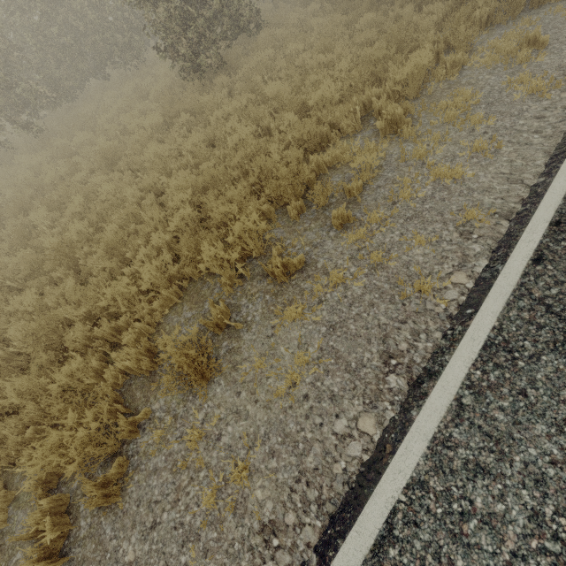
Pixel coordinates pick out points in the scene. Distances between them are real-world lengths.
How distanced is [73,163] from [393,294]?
1088cm

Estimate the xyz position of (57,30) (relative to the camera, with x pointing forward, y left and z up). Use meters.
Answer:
(12.08, 9.64, 10.78)

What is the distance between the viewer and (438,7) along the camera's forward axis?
7.60 meters

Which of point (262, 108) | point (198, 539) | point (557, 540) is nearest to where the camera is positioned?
point (557, 540)

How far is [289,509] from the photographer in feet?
8.55

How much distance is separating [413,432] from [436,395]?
0.40 metres

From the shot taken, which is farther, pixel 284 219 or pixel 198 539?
pixel 284 219

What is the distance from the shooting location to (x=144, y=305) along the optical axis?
4691mm

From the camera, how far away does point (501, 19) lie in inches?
257

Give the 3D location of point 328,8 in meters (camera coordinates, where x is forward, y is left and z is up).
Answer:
(10.44, -1.68, 10.13)

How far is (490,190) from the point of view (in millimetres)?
3912

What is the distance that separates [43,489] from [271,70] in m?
11.3

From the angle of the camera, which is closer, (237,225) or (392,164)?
(237,225)

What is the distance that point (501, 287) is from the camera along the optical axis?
2.98 m

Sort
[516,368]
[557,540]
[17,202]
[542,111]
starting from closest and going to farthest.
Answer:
[557,540] < [516,368] < [542,111] < [17,202]

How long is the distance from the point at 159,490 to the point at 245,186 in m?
5.00

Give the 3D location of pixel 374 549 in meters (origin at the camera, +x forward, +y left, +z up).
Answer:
(2.17, -0.70, -2.04)

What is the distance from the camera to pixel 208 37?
998 cm

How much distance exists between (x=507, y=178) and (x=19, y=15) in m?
18.7

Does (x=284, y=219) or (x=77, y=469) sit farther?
(x=284, y=219)

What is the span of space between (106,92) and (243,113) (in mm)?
10577

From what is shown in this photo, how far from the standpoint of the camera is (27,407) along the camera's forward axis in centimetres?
402

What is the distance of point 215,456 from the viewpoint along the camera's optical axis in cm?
308
